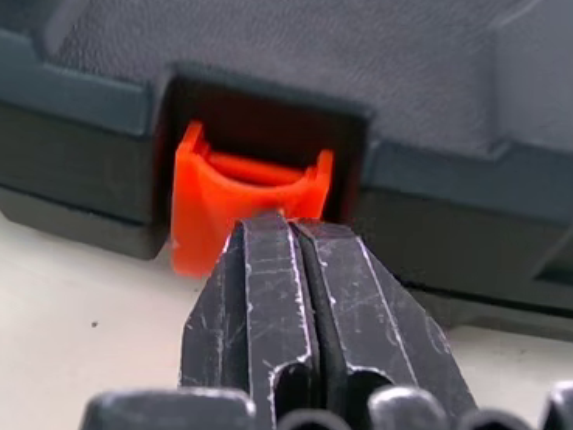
Q: Report the depth value at the point at [47, 179].
A: Close to 4.7 in.
Q: From the camera, how far is the point at [466, 55]?
A: I'd estimate 4.5 in.
Q: Depth reading at the point at [342, 239]?
A: Roughly 3.4 in from the viewpoint.
Q: Please compute the straight-line distance between the point at [280, 179] and the point at [47, 179].
A: Best guess: 1.8 in.
Q: How far does the point at [34, 228] lie from the point of view of this shot?
A: 5.9 in, roughly.
Q: Please tell me the depth of the point at [59, 6] as seen from the camera.
A: 4.3 in or so.
Q: Say the depth of the point at [42, 123].
A: Depth: 4.1 in.
